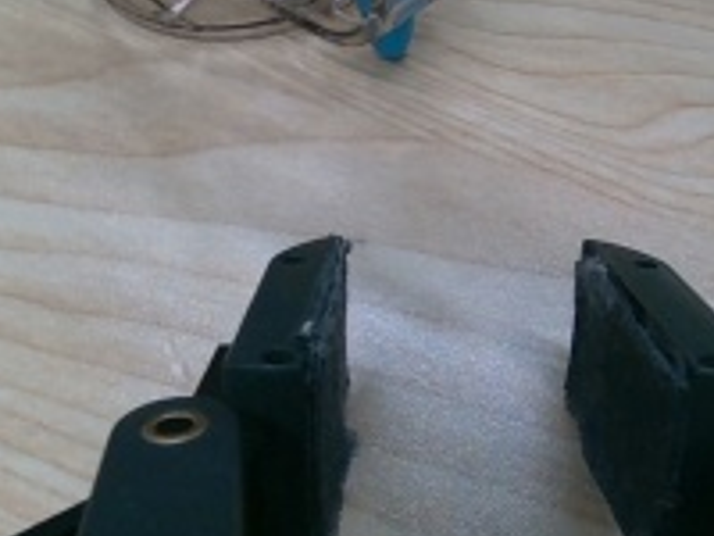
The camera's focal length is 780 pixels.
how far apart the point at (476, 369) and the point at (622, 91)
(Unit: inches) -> roughly 2.4 in
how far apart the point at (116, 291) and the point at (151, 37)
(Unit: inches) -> roughly 2.3 in
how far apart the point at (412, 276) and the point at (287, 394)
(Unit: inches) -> roughly 2.1 in
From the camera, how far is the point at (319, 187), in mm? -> roughly 132 mm
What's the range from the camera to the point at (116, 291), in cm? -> roughly 12.5 cm
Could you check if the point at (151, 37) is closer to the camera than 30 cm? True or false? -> true
